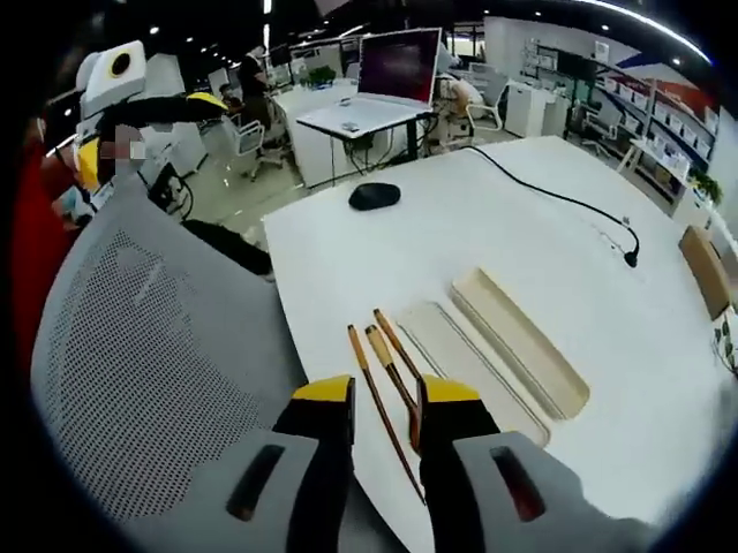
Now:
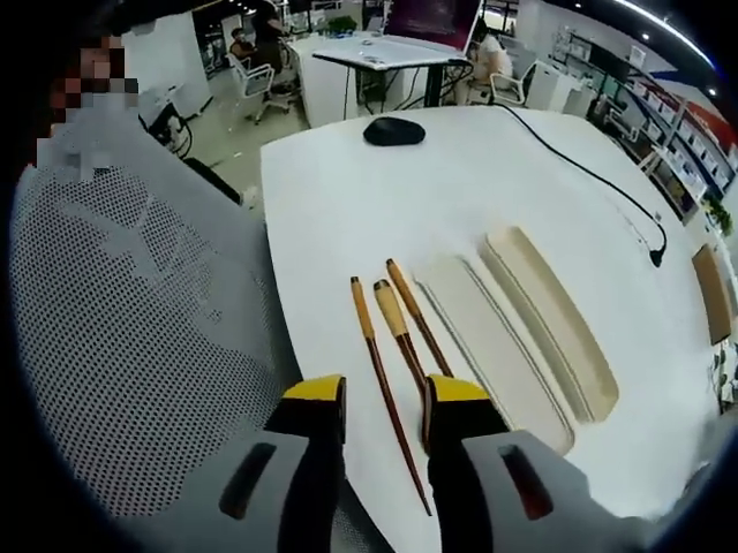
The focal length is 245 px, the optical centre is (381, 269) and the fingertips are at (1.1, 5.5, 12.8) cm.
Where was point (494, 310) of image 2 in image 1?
[463, 339]
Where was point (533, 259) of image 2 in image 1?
[496, 293]
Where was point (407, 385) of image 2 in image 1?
[397, 402]
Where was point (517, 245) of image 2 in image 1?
[482, 284]
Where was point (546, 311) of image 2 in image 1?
[508, 335]
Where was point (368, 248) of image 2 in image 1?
[359, 301]
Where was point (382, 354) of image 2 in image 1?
[375, 380]
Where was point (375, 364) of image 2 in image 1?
[371, 388]
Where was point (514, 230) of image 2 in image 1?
[478, 271]
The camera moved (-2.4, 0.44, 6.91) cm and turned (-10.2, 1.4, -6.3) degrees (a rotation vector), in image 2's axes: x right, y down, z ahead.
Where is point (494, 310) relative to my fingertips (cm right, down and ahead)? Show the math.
Match in image 1: (463, 339)
Lens distortion: too large to triangulate
Estimated depth ≈ 21.1 cm
Right of the camera ≈ 10.6 cm
Down from the camera ≈ 3.9 cm
Offset = (right, down, depth) - fingertips = (10.6, 3.9, 21.1) - (1.1, 5.5, 12.8) = (9.5, -1.6, 8.3) cm
Between the fingers? no
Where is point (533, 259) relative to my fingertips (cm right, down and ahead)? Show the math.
Match in image 1: (496, 293)
Lens distortion: too large to triangulate
Estimated depth ≈ 22.3 cm
Right of the camera ≈ 16.1 cm
Down from the camera ≈ -1.0 cm
Offset = (right, down, depth) - fingertips = (16.1, -1.0, 22.3) - (1.1, 5.5, 12.8) = (15.0, -6.5, 9.5) cm
Between the fingers? no
